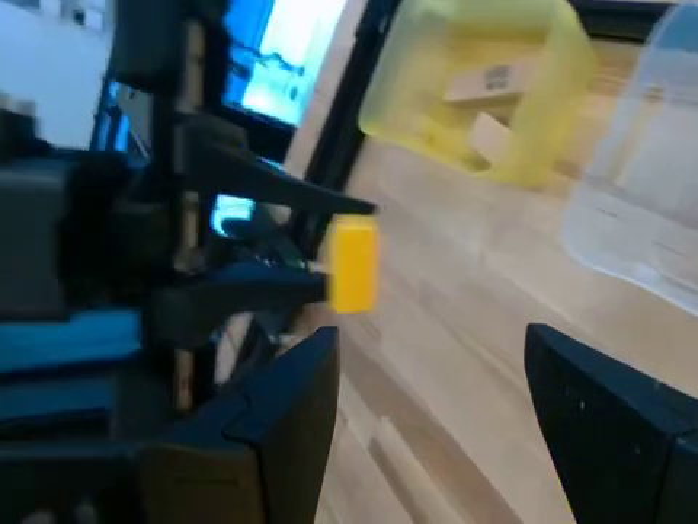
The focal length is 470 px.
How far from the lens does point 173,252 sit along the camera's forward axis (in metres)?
0.199

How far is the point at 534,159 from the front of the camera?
0.333m

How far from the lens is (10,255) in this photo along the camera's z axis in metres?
0.173

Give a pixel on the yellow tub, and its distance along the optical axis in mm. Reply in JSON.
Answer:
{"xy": [479, 80], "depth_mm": 399}

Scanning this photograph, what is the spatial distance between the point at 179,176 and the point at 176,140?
0.014m

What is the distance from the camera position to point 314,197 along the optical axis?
201mm

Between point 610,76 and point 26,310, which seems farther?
point 610,76

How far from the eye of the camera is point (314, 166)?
0.616 m

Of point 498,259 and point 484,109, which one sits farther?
point 484,109

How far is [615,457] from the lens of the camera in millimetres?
66

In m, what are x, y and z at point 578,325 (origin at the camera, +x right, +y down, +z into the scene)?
(0.156, 0.043, 0.307)

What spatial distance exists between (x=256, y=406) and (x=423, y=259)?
1.261 ft

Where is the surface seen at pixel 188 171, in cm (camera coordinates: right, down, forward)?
(-6.3, -3.6, 19.3)

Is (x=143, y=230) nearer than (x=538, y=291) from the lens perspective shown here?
Yes

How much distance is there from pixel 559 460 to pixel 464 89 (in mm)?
386

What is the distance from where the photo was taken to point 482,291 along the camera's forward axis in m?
0.380

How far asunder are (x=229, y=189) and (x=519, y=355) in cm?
24.7

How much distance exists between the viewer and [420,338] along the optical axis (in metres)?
0.430
